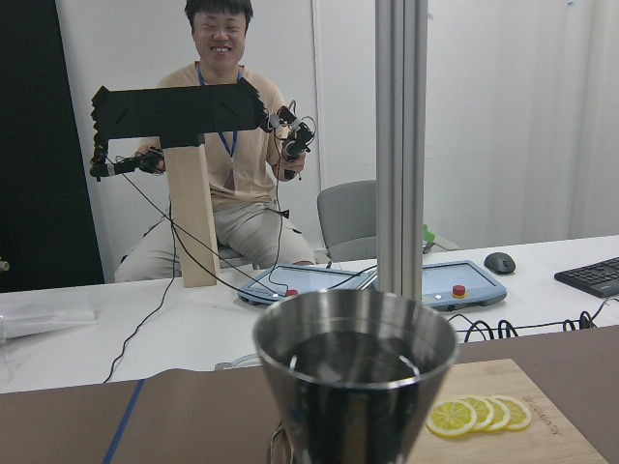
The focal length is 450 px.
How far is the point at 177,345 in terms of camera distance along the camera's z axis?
98.5 cm

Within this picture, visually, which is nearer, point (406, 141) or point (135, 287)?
point (406, 141)

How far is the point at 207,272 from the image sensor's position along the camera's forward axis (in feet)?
3.946

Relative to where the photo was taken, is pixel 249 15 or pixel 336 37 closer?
pixel 249 15

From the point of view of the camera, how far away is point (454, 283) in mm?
1135

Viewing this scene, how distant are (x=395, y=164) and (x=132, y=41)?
2.133m

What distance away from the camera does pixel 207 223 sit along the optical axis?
1.252 metres

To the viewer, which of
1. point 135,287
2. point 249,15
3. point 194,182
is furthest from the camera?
point 249,15

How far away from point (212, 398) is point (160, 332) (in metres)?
0.476

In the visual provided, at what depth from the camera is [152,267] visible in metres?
1.439

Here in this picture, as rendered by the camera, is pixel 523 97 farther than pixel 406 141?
Yes

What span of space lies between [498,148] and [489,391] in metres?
2.401

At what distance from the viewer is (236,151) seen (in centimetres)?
167.5

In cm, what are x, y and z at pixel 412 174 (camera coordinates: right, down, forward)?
(14.1, -8.3, 62.0)

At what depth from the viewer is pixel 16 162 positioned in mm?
2240

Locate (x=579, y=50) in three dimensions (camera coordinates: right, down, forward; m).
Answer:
(1.406, -0.959, 2.331)

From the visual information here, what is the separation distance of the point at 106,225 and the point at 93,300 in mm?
1381

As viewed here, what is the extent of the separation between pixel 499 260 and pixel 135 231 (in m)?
1.980

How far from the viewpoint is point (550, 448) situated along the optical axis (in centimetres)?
48.3

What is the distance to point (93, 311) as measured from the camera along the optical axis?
1.173m

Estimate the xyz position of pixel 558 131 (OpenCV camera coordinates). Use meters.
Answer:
(1.382, -0.572, 2.497)

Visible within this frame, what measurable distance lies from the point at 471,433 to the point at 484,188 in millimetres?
2464

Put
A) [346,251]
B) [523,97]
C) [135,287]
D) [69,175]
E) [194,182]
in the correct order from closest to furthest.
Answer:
[194,182] < [135,287] < [346,251] < [69,175] < [523,97]
